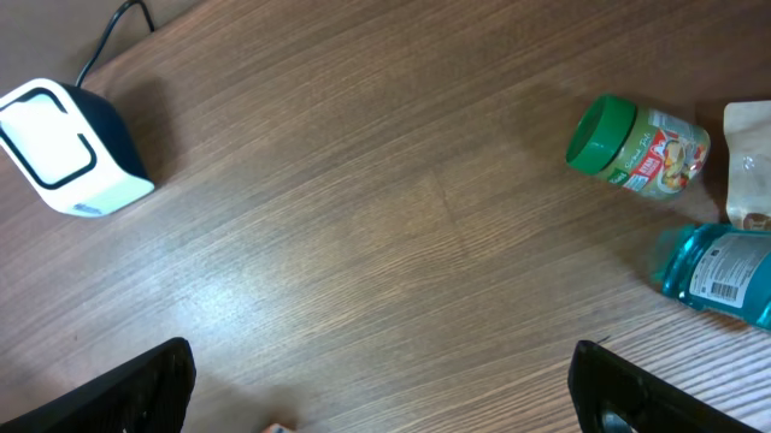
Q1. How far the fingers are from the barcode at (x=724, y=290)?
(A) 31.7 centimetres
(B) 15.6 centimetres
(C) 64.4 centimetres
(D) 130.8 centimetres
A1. (A) 31.7 centimetres

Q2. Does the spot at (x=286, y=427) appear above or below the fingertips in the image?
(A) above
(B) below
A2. (B) below

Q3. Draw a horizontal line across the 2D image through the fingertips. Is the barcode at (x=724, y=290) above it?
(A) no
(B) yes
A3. (B) yes

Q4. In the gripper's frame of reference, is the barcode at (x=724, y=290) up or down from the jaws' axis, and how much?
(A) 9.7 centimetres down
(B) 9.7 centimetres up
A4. (A) 9.7 centimetres down

